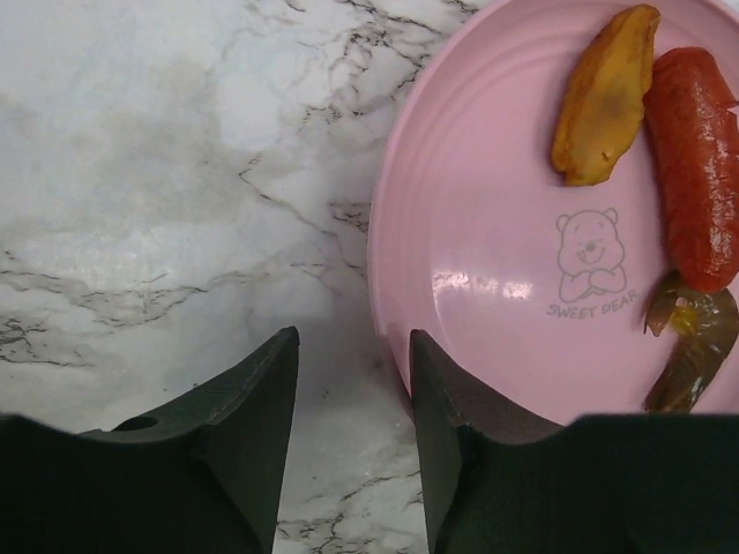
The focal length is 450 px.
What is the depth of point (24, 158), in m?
0.134
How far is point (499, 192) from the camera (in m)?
0.172
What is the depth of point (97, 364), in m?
0.143
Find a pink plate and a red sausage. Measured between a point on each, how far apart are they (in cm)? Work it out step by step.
Pink plate: pixel (480, 239), depth: about 17.1 cm
Red sausage: pixel (694, 129), depth: about 16.9 cm
Offset across the image: about 9.1 cm
Depth offset = 17.1 - 16.9 = 0.2 cm
Distance = sqrt(offset across the image^2 + depth offset^2) = sqrt(9.1^2 + 0.2^2) = 9.1 cm
